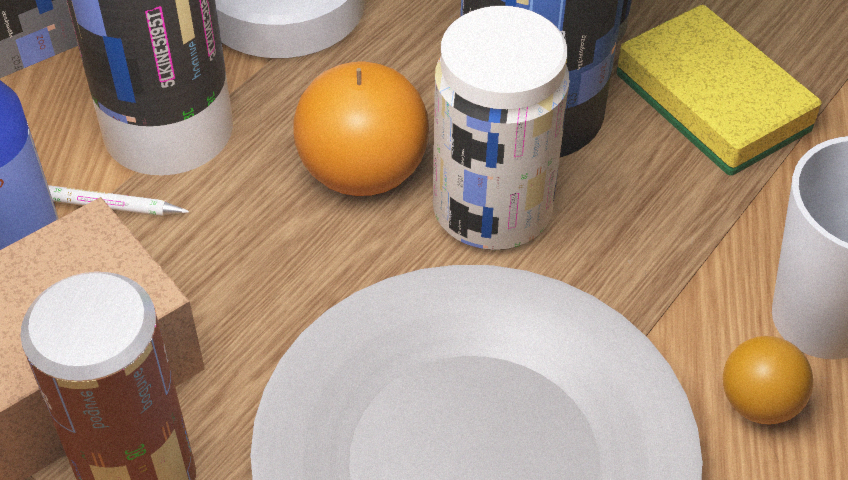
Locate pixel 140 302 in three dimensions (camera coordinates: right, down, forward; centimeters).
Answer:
(-11.3, 2.5, 52.2)

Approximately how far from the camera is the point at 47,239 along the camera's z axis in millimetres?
637

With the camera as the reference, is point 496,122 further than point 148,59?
No

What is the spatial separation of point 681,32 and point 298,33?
230 mm

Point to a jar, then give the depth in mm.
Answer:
[498, 126], 630 mm

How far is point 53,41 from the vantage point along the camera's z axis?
800 millimetres

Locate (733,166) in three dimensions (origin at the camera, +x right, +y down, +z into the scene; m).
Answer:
(0.175, -0.042, 0.740)

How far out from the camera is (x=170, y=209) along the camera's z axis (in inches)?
28.32

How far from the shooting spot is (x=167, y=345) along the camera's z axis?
62.6cm

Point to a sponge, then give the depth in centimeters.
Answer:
(717,89), 75.5 centimeters

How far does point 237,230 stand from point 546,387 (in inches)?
7.63

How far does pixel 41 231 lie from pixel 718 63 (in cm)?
39.6

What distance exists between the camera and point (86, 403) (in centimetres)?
51.6

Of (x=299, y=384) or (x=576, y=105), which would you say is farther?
(x=576, y=105)

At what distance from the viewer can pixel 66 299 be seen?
1.713 ft

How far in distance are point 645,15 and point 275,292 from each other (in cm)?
31.2

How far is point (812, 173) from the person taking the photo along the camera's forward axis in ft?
2.090

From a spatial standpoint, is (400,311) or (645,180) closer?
(400,311)

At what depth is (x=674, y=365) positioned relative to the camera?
667mm
